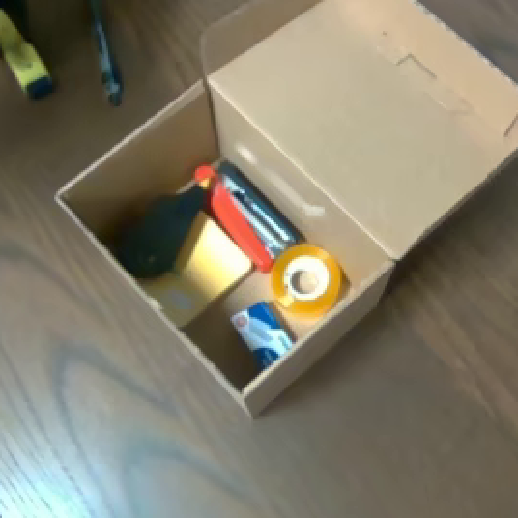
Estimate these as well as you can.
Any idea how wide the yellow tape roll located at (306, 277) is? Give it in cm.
Around 5.4cm across.
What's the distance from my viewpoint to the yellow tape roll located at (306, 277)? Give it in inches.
That's 19.7in.
